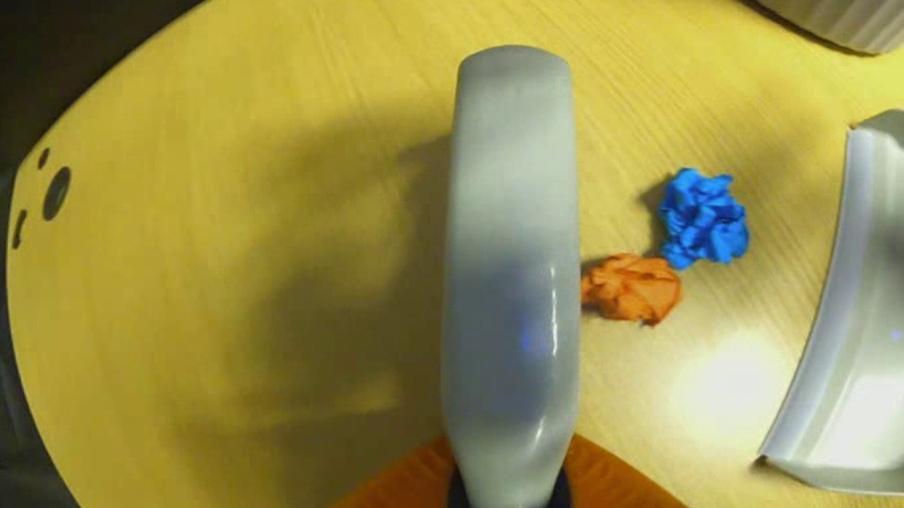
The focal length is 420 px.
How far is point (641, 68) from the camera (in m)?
0.177
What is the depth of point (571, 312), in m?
0.103
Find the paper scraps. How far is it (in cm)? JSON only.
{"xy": [670, 249], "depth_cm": 15.4}
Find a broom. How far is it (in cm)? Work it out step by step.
Location: (511, 262)
Opposite edges: (440, 378), (578, 380)
Size in pixels = √((578 − 440)² + (380 − 378)²) = 138 px
Real size ≈ 3.4 cm
Depth = focal length × real size ÷ size in pixels = 420 × 3.4 ÷ 138 = 10.3 cm
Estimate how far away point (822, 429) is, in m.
0.133
